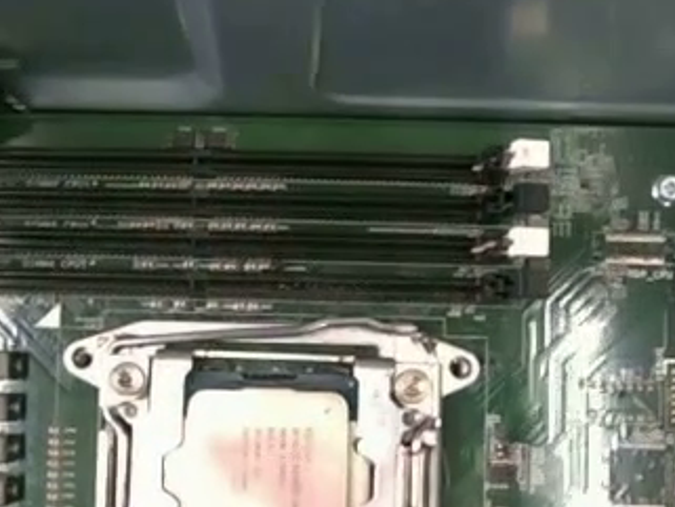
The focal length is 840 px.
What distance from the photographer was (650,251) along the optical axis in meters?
0.218

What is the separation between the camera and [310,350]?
20.4cm

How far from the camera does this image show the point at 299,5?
0.164 m

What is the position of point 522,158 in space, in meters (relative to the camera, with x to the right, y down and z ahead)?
(0.042, -0.021, 0.201)

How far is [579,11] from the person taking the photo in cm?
16.8

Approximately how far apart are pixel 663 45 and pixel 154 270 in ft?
0.406

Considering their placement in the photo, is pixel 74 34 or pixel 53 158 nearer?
pixel 74 34

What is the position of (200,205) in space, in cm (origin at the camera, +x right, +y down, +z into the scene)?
(-3.4, -1.2, 20.9)

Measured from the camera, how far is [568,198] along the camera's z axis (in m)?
0.219

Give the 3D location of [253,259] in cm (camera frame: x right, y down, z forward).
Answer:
(-2.1, 0.2, 20.9)

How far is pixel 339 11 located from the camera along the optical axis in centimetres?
16.7

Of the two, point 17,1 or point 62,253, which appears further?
point 62,253

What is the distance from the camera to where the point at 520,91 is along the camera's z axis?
20.8 centimetres

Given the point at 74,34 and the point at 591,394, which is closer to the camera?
the point at 74,34

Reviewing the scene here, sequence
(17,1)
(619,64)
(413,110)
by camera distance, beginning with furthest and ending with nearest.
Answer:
(413,110), (619,64), (17,1)

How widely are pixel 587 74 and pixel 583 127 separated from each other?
2.6 cm

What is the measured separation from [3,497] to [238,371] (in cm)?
6.5

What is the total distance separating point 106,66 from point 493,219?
99mm

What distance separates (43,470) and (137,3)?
0.368 ft

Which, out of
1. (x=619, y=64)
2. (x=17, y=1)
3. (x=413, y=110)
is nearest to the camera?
(x=17, y=1)

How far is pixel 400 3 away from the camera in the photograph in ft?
0.539

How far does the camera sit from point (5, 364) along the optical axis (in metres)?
0.195

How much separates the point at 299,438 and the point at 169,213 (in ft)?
0.212
